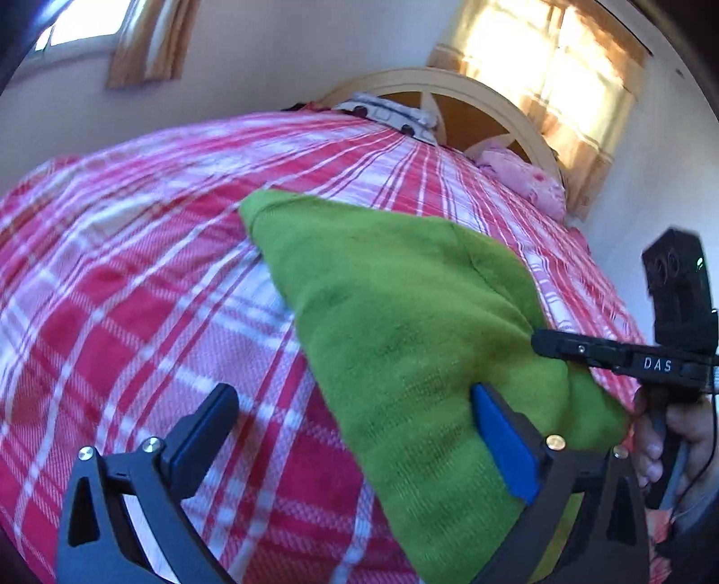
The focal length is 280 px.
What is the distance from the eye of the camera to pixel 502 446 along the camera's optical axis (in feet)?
0.235

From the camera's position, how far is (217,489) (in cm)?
7.5

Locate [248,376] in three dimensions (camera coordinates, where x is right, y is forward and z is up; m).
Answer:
(-0.046, 0.114, -0.032)

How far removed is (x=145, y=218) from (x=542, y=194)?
1522 mm

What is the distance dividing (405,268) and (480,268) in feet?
0.265

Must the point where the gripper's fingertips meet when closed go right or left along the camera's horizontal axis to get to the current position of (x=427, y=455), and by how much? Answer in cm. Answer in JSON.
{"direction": "right", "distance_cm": 2.6}

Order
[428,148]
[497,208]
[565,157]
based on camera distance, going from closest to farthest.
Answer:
[497,208], [428,148], [565,157]

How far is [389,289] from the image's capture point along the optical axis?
0.117m

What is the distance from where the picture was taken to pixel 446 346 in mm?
103

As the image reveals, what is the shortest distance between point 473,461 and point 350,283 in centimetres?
8.7

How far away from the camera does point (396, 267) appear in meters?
0.137

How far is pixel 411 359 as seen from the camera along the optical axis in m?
0.098

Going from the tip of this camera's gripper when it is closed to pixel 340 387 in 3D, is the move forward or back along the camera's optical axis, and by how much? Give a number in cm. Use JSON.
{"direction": "back", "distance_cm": 2.9}

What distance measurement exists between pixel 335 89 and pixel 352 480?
1.856m

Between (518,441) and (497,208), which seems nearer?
(518,441)

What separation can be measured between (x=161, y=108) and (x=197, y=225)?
1.208 m

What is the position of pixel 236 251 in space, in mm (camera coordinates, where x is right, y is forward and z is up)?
(-77, 168, 36)

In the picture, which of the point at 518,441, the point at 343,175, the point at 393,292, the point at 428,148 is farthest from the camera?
the point at 428,148

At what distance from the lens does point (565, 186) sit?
4.182 feet

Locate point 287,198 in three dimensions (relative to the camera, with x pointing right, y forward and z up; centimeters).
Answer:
(-4.5, 17.9, 7.6)

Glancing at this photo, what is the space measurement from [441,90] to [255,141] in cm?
144.9

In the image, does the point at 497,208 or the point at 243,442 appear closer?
the point at 243,442

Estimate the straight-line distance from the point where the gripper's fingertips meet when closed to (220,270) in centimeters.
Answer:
10.0

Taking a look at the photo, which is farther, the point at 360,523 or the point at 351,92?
the point at 351,92

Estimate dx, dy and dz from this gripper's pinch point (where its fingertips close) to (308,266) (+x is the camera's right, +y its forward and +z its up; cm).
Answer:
(-2.1, 0.5, 5.5)

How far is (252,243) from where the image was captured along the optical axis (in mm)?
177

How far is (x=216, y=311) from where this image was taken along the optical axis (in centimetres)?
13.3
